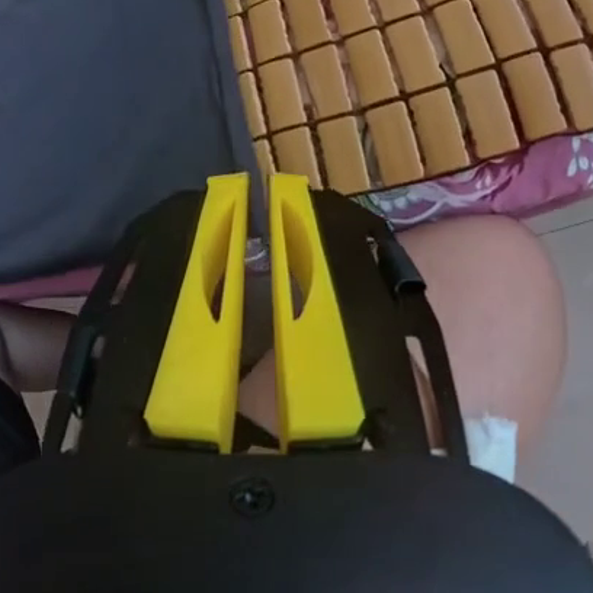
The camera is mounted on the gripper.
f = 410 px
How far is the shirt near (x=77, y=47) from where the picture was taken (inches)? 9.0 in
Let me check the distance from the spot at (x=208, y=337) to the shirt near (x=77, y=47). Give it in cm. 27.6 cm
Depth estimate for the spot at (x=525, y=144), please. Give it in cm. 15.1 cm
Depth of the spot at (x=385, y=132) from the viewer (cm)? 16.9 cm
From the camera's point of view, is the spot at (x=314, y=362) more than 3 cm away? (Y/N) Y
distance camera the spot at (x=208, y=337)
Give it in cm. 7.6 cm
